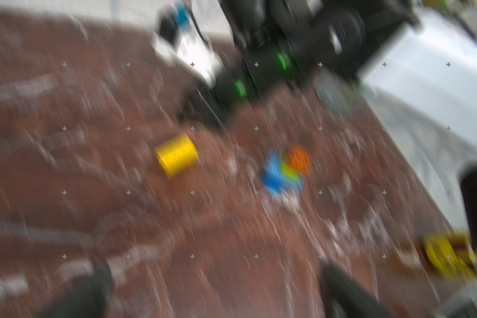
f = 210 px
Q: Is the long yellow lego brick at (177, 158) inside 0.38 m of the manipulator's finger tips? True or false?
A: True
